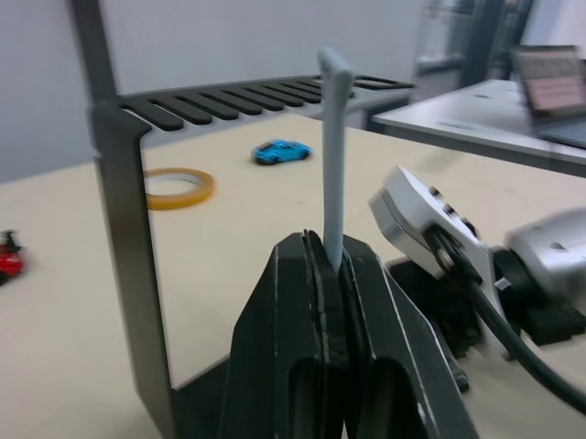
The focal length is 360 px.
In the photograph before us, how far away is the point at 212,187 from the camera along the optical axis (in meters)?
0.47

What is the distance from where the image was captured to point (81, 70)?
626 mm

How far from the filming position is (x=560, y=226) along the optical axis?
0.628 ft

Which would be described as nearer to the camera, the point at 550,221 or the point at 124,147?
the point at 124,147

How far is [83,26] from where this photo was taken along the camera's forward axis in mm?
607

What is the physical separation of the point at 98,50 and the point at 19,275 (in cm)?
49.0

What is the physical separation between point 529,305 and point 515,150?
804mm

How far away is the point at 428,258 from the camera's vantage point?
17.8 cm

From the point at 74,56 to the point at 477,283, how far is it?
2.338 ft

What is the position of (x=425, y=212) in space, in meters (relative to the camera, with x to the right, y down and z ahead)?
(0.063, -0.004, 0.163)

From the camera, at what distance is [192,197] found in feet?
1.45

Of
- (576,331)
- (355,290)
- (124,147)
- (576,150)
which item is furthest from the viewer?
(576,150)

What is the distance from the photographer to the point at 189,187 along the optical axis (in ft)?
1.57

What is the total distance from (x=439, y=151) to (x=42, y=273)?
63.1 cm

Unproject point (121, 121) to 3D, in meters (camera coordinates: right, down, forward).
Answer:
(-0.045, -0.027, 0.095)

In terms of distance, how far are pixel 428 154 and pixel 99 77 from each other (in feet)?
2.01

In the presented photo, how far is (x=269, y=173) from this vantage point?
0.53m

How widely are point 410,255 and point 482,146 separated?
84.2 centimetres

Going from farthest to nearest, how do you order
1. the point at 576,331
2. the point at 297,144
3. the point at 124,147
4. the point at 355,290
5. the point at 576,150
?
the point at 576,150, the point at 297,144, the point at 576,331, the point at 124,147, the point at 355,290

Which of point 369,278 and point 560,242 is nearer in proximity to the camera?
point 369,278

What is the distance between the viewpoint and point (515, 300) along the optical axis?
187mm

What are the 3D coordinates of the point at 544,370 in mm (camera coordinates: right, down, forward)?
(96, 56, 132)

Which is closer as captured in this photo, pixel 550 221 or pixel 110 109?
pixel 110 109
